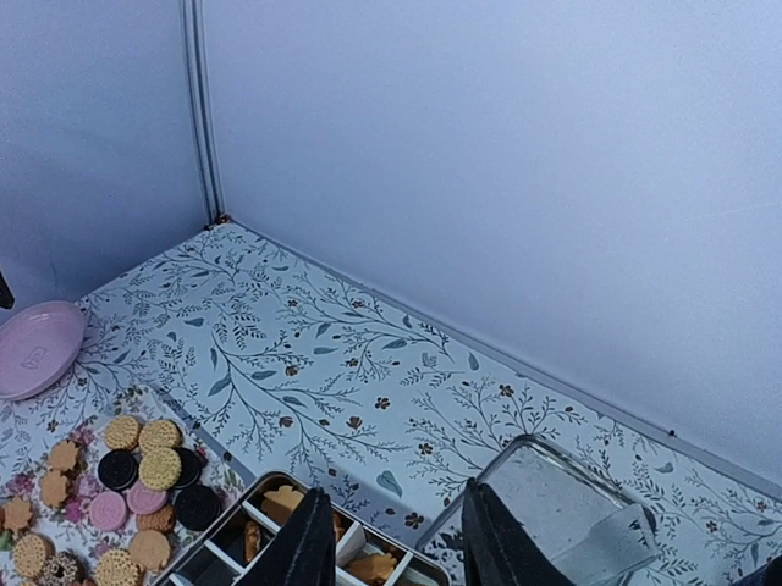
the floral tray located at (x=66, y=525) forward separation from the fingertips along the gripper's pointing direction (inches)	3.7
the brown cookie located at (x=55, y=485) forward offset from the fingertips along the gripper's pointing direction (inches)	4.9
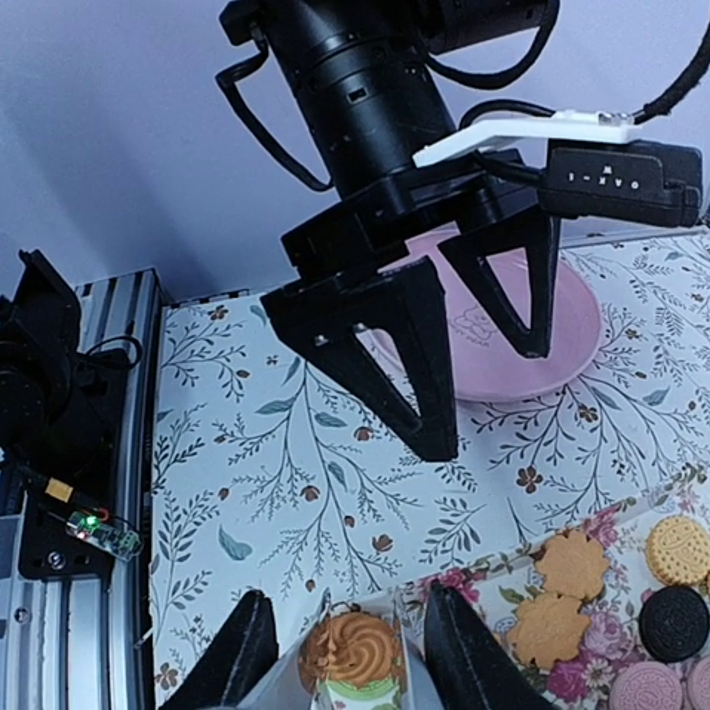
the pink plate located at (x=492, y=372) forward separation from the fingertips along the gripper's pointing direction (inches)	10.3
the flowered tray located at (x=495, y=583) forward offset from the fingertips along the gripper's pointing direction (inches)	4.5
